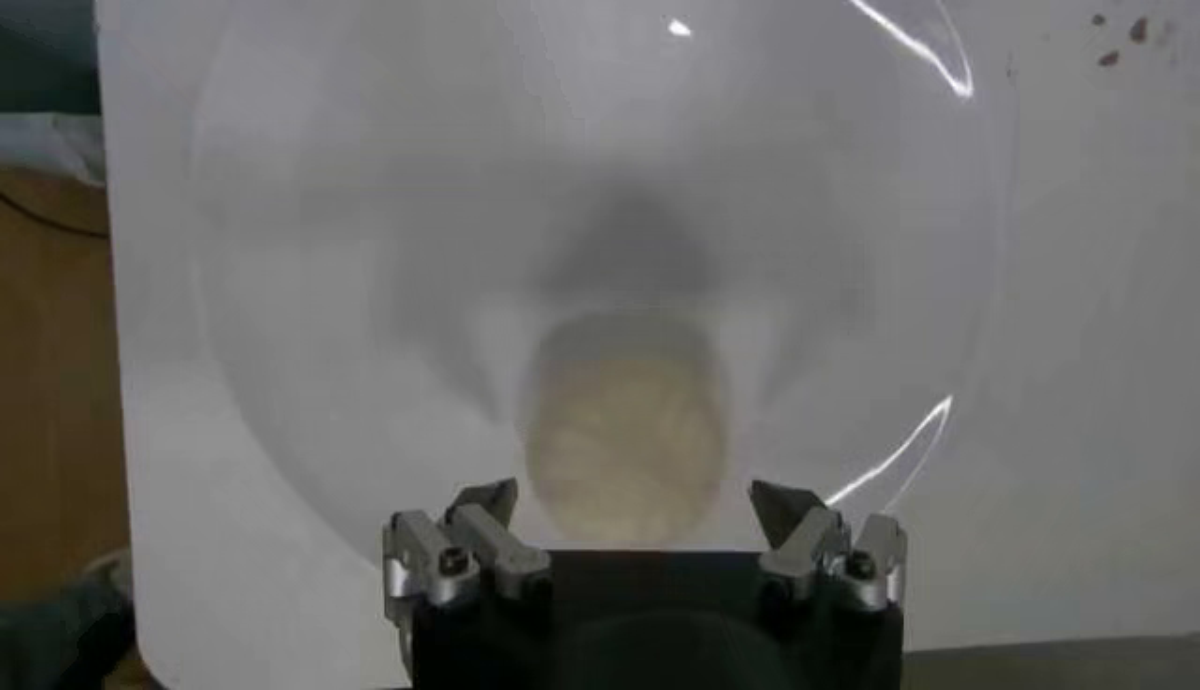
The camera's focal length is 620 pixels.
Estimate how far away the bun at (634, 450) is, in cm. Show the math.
Physical span ~ 8.5 cm
Edge pixels: (527, 450), (722, 450)
Apparent span = 722 - 527 = 195 px
Depth = focal length * physical span / apparent span = 620 * 8.5 / 195 = 27.0 cm
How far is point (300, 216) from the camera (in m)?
0.24
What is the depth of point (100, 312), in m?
0.92
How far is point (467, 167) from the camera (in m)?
0.25
